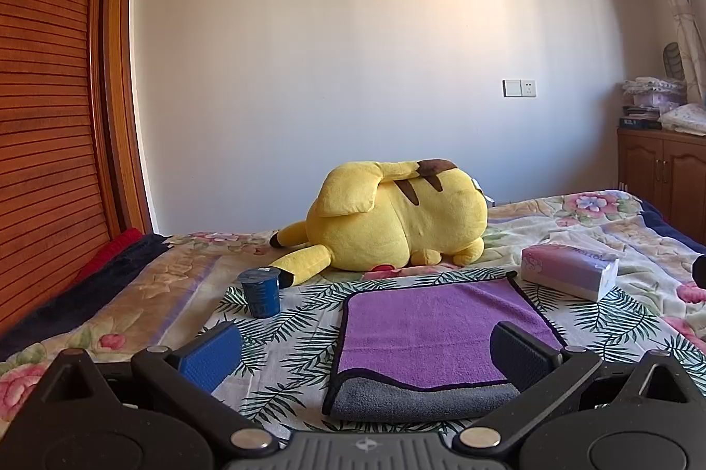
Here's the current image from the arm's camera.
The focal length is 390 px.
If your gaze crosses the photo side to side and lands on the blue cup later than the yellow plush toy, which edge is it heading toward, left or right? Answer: left
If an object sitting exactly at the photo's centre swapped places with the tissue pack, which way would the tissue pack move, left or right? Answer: left
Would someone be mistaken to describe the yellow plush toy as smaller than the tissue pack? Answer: yes
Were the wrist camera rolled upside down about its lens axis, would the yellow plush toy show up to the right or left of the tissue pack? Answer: right
